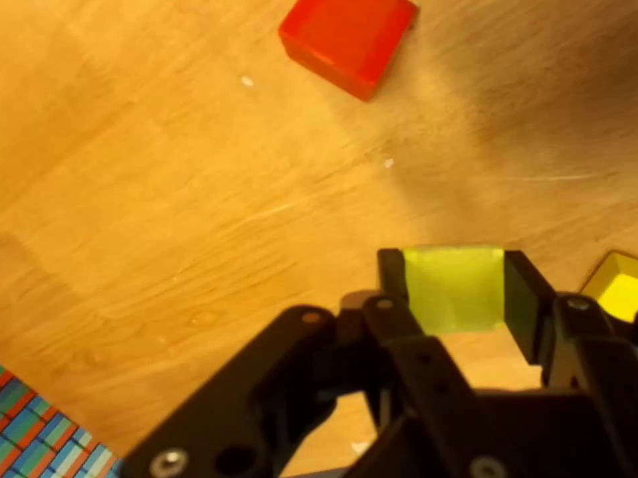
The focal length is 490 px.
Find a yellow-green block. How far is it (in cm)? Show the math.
Location: (452, 274)
Endpoints: (452, 247), (454, 331)
Size in pixels = √((454 - 452)² + (331 - 247)²) = 84 px
Physical size ≈ 2.8 cm
Distance from the camera = focal length × physical size / size in pixels = 490 × 2.8 / 84 = 16.3 cm
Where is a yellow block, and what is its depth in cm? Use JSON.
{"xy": [627, 286], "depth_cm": 22.5}
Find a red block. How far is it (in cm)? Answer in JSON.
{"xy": [340, 34], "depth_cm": 17.6}
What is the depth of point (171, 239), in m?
0.292
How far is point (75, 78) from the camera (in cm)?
24.3
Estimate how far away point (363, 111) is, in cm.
22.3
